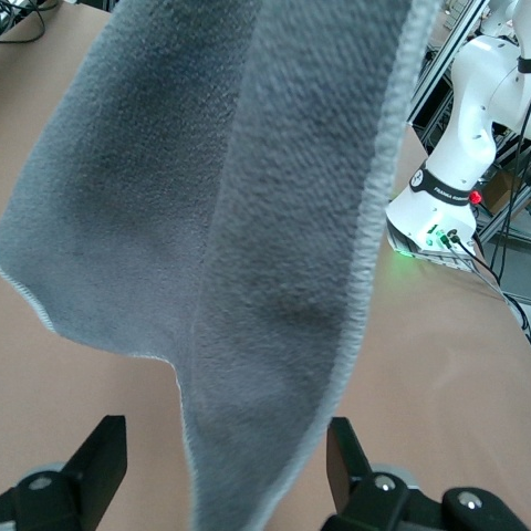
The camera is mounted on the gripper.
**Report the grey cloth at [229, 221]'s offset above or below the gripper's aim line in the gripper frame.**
3.1 inches up.

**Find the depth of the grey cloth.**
4.4 inches.

